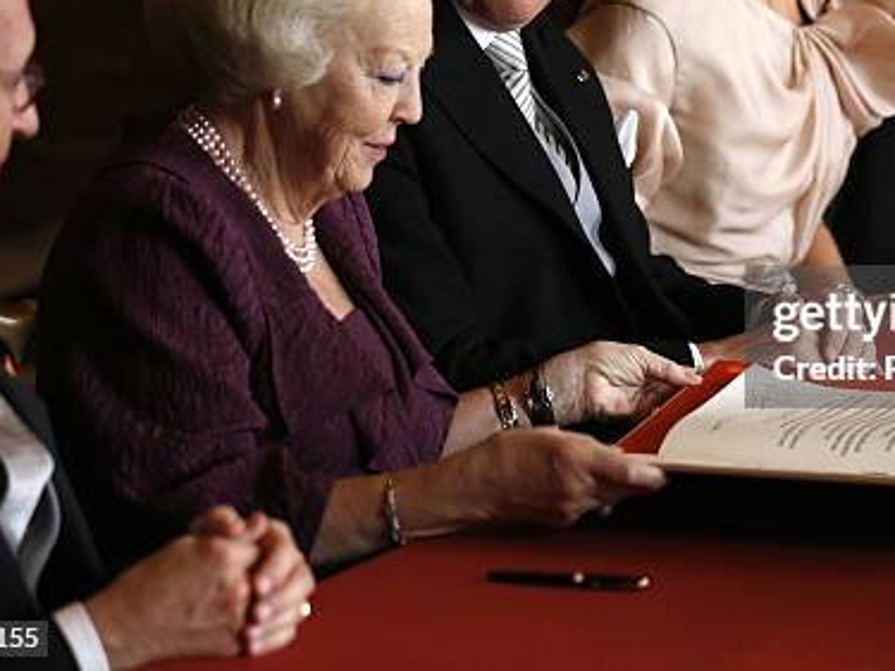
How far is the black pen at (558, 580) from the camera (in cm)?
225.0
